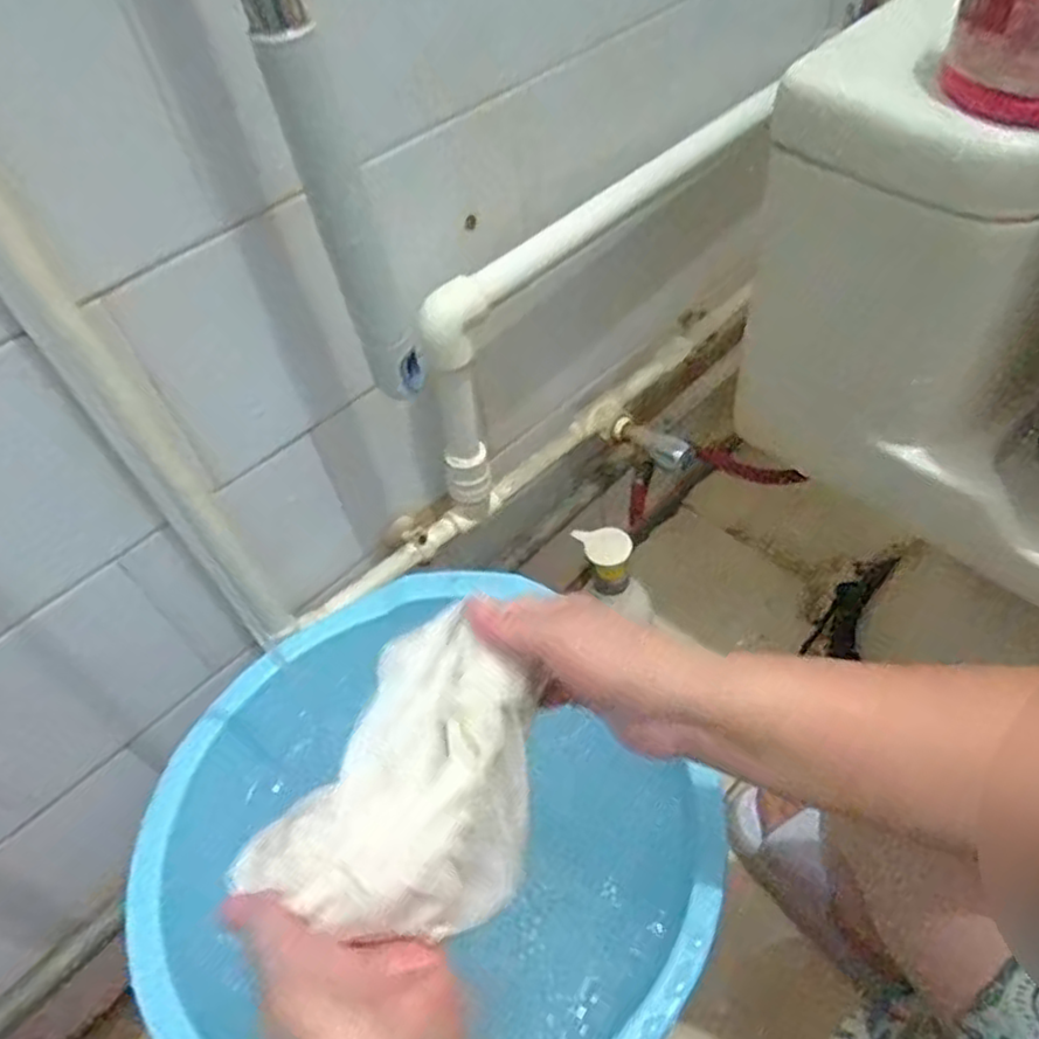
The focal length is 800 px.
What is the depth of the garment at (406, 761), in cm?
37.7
